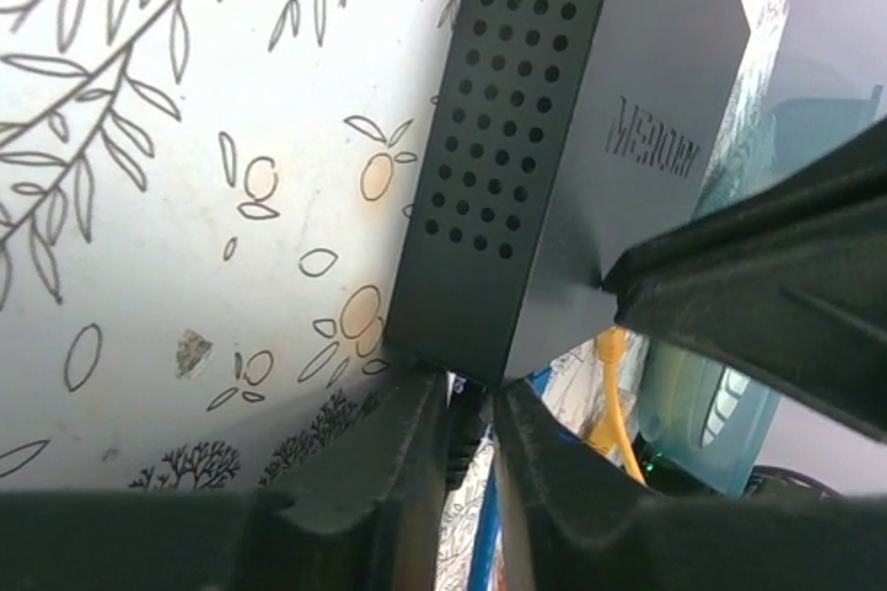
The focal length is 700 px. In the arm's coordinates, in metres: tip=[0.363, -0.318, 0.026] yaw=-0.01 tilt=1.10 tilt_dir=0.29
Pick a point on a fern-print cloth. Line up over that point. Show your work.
Fern-print cloth: at (181, 54)
Where the gripper would land: (429, 360)
Gap right in the image ≈ -0.047 m
Gap up in the image ≈ 0.079 m
Image right, in the arm's axes = (cos(yaw), sin(yaw)) = (cos(-0.01), sin(-0.01)) = (1.000, -0.010)
Image up, in the arm's axes = (-sin(yaw), cos(yaw)) = (0.010, 1.000)
Move = gap right × image right + gap up × image up = -0.047 × (1.000, -0.010) + 0.079 × (0.010, 1.000) = (-0.046, 0.079) m
New position = tip + move = (0.363, -0.318) + (-0.046, 0.079) = (0.317, -0.239) m
Distance to move = √((-0.046)² + 0.079²) = 0.091 m
Lined up before the move (within 0.02 m)? 0.091 ≥ 0.02, so no
